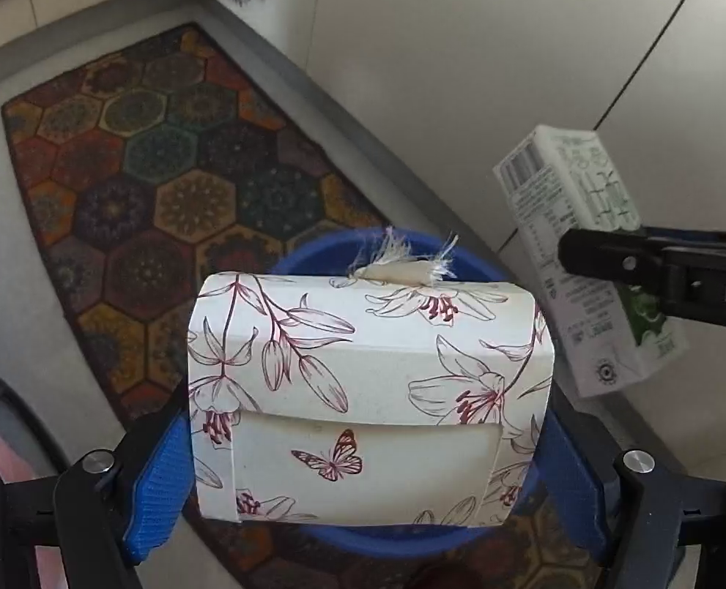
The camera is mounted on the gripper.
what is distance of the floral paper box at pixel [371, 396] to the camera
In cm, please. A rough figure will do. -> Roughly 9cm from the viewpoint.
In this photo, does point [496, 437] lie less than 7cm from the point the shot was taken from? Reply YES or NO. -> NO
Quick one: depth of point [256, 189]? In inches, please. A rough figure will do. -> Around 26in.
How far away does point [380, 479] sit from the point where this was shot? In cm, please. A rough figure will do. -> I'd estimate 10cm.
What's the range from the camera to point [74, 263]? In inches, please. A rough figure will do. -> Looks like 22in.
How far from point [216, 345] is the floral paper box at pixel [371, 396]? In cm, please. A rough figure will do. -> 3cm or so.
